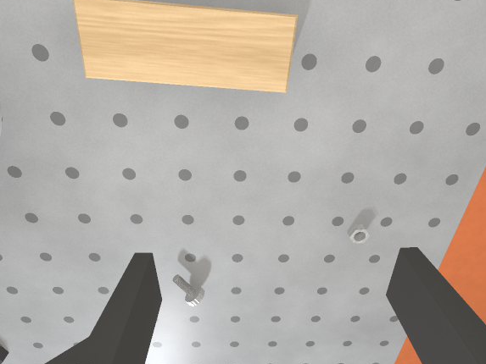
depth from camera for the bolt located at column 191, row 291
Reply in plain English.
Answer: Seen from the camera, the bolt located at column 191, row 291 lies at a depth of 18.1 centimetres.
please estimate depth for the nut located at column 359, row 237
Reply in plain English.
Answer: From where the picture was taken, the nut located at column 359, row 237 is about 17.1 centimetres away.
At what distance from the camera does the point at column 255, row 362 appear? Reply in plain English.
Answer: The distance from the camera to the point at column 255, row 362 is 23.2 centimetres.
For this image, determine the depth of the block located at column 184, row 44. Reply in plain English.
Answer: The z-distance from the camera to the block located at column 184, row 44 is 10.8 centimetres.
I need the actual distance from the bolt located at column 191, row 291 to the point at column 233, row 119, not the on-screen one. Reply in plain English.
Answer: The segment joining the bolt located at column 191, row 291 and the point at column 233, row 119 has a length of 10.7 centimetres.
